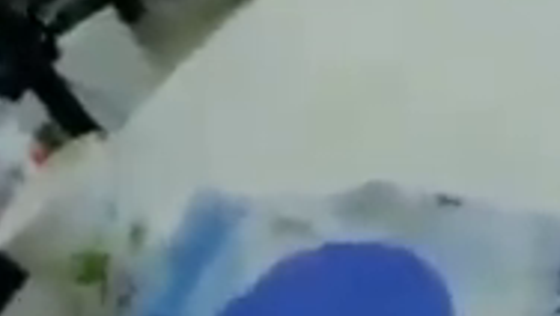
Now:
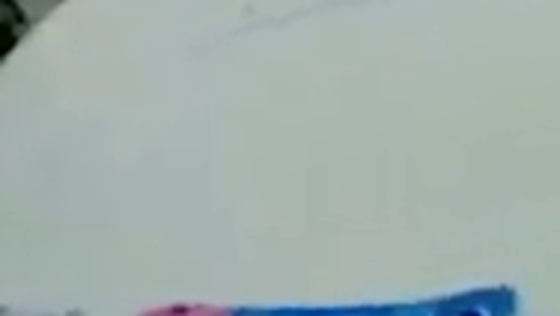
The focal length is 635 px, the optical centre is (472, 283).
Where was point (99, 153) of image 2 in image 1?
[526, 46]
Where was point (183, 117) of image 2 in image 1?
out of view
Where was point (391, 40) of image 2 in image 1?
out of view
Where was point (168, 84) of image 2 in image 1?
out of view
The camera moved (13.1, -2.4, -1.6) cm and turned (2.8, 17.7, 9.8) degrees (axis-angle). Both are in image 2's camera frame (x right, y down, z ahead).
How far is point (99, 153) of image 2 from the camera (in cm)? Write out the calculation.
Same point in image 1: (526, 46)
Lens distortion: too large to triangulate
Depth ≈ 31.8 cm
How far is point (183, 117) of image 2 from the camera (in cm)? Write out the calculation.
Same point in image 1: out of view, so can't triangulate
Depth ≈ 30.8 cm
